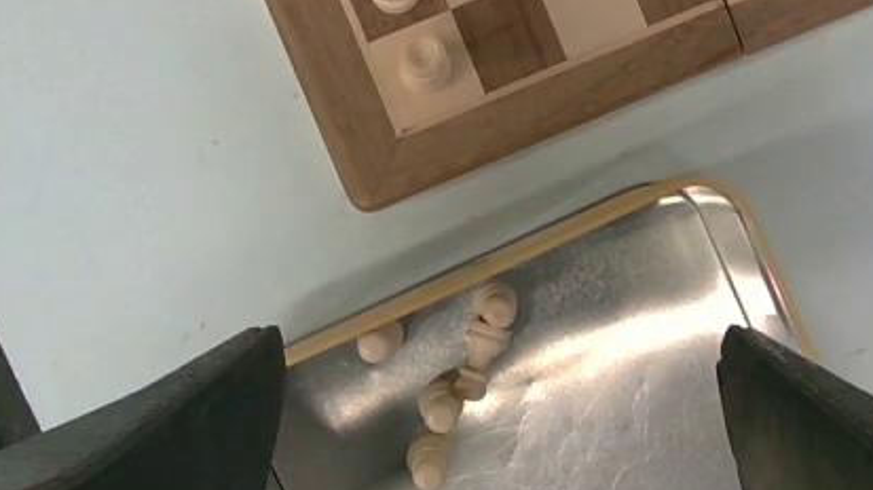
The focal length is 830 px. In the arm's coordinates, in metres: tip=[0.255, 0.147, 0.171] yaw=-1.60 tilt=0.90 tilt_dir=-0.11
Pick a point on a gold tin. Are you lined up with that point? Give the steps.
Gold tin: pixel (518, 250)
Going straight down, the gripper lands at: (465, 302)
Error right in the image ≈ 0.014 m
Error up in the image ≈ 0.017 m
Image right, in the arm's axes = (cos(yaw), sin(yaw)) = (cos(-1.60), sin(-1.60)) = (-0.029, -1.000)
Image up, in the arm's axes = (-sin(yaw), cos(yaw)) = (1.000, -0.029)
Move = error right × image right + error up × image up = 0.014 × (-0.029, -1.000) + 0.017 × (1.000, -0.029) = (0.017, -0.014) m
Target = tip + move = (0.255, 0.147) + (0.017, -0.014) = (0.272, 0.133) m
Length of the move = √(0.017² + (-0.014)²) = 0.022 m
Lined up (within 0.02 m)? 0.022 ≥ 0.02, so no
